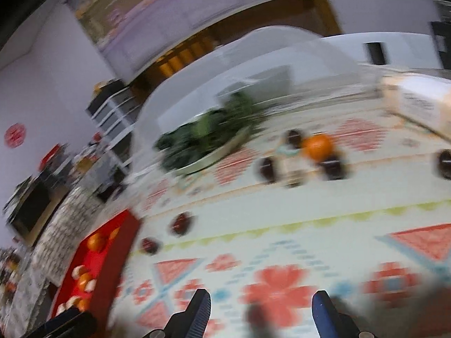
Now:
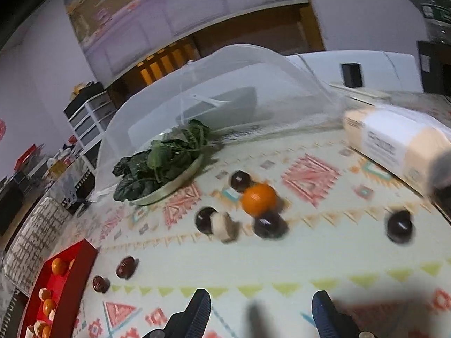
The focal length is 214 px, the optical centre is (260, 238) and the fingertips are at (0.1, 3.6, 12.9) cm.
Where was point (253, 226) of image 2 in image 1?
[315, 171]
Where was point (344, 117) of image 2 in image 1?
[380, 84]
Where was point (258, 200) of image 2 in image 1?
[320, 146]
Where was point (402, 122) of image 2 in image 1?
[433, 83]
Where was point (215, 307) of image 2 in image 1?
[290, 241]
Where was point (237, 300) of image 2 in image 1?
[313, 232]
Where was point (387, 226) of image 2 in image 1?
[438, 166]
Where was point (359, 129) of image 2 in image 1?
[395, 92]
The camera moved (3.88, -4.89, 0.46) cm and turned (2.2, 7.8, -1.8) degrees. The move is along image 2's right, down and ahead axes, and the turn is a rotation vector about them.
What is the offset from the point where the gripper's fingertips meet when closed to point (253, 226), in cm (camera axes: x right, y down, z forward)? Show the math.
Match in image 1: (315, 171)
Lens distortion: too large to triangulate
Depth by eye ≈ 20.0 cm
Right of the camera = (x − centre x) × depth / focal length = (253 − 260) × 20.0 / 214 = -0.7 cm
Down from the camera = (y − centre y) × depth / focal length = (226 − 238) × 20.0 / 214 = -1.1 cm
From the fingertips = (right, down, depth) − fingertips = (-0.7, -1.1, 20.0) − (0.1, 3.6, 12.9) = (-0.8, -4.7, 7.1) cm
Between the fingers? no
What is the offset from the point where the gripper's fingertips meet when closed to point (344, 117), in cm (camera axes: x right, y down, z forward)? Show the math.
Match in image 1: (380, 84)
Lens distortion: too large to triangulate
Depth by eye ≈ 23.2 cm
Right of the camera ≈ 11.1 cm
Down from the camera ≈ -15.9 cm
From the fingertips = (right, down, depth) − fingertips = (11.1, -15.9, 23.2) − (0.1, 3.6, 12.9) = (11.0, -19.5, 10.3) cm
Between the fingers? no
